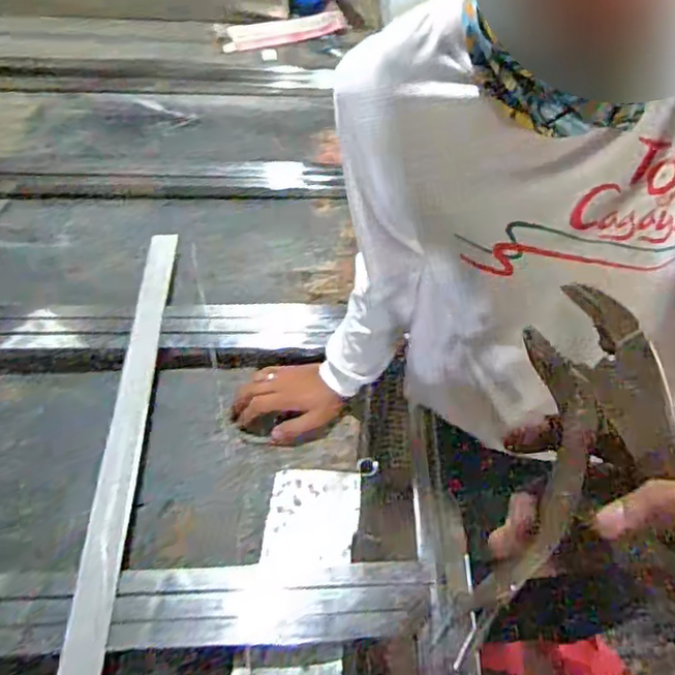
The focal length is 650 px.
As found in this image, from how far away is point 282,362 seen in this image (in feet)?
3.20

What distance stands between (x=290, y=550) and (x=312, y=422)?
164 mm

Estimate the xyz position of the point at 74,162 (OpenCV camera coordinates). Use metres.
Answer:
(-0.535, -0.366, 1.378)

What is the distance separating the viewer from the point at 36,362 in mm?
1090

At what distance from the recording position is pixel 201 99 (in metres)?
1.44

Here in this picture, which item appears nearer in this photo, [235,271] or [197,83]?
[235,271]

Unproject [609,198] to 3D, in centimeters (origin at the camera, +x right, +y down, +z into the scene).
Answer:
(22.9, -11.6, 51.7)

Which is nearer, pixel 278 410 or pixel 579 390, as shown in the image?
pixel 579 390

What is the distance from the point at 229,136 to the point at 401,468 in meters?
0.87

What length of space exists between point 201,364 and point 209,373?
0.03m

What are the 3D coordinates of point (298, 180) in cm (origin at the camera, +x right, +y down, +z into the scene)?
(-8.4, -34.4, 140.4)

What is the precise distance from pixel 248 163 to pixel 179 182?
0.498ft

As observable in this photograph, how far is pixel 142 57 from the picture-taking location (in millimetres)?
1650

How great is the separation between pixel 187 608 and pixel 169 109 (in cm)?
104.2

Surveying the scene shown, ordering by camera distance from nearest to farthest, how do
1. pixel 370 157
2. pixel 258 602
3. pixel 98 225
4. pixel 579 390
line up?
pixel 579 390
pixel 370 157
pixel 258 602
pixel 98 225

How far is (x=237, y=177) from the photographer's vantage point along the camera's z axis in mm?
1394

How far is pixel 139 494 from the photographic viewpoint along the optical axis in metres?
0.86

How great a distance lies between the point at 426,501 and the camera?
82.3 centimetres

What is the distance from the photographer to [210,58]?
1636 mm

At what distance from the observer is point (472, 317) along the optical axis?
0.70m

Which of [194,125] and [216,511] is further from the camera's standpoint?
[194,125]

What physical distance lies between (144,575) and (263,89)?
1.29 m

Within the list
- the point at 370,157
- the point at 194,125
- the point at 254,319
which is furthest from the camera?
the point at 194,125
